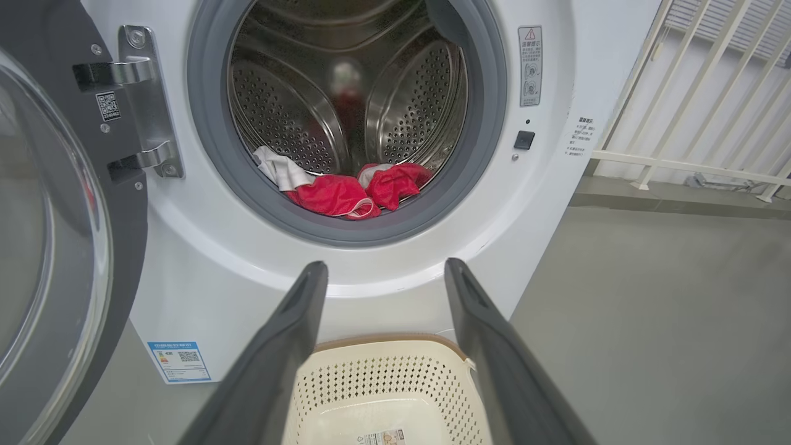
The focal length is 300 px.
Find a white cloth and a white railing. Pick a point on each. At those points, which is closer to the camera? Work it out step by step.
White cloth: pixel (279, 167), depth: about 37.0 cm
White railing: pixel (723, 138), depth: about 146.8 cm
Comparison: 37.0 < 146.8
Answer: white cloth
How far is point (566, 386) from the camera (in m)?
0.648
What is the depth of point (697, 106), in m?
1.379
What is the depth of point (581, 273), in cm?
104.7
